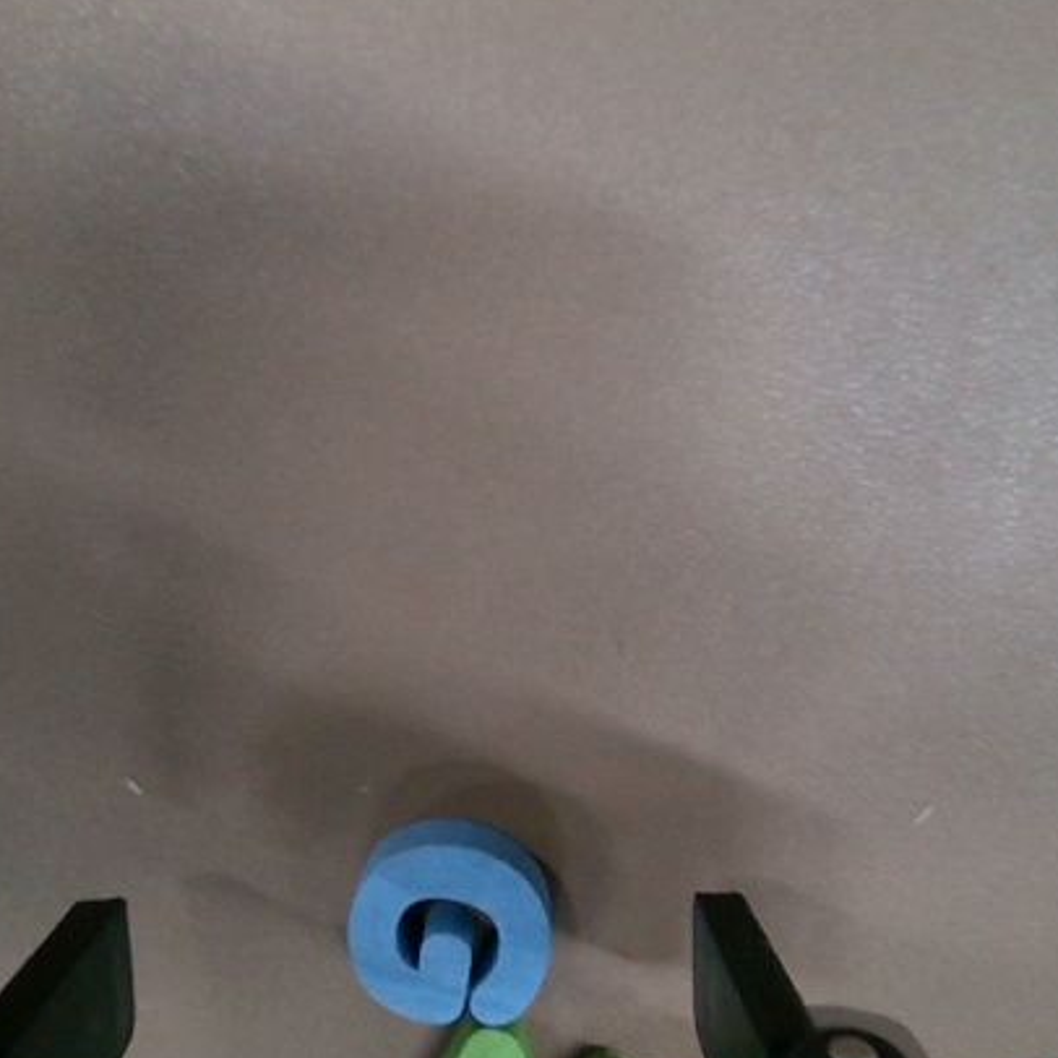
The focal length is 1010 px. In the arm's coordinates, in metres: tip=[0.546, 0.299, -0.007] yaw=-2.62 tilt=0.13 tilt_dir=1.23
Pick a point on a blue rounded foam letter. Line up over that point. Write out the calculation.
Blue rounded foam letter: at (452, 913)
Where the gripper would land: (411, 918)
Offset right in the image: about 0.007 m
Offset up in the image: about 0.005 m
Image right, in the arm's axes = (cos(yaw), sin(yaw)) = (cos(-2.62), sin(-2.62)) = (-0.867, -0.498)
Image up, in the arm's axes = (-sin(yaw), cos(yaw)) = (0.498, -0.867)
Move = offset right * image right + offset up * image up = 0.007 * (-0.867, -0.498) + 0.005 * (0.498, -0.867) = (-0.004, -0.008) m
New position = tip + move = (0.546, 0.299) + (-0.004, -0.008) = (0.542, 0.291) m
Length of the move = sqrt((-0.004)^2 + (-0.008)^2) = 0.009 m
Lined up already (within 0.02 m)? 0.009 < 0.02, so yes
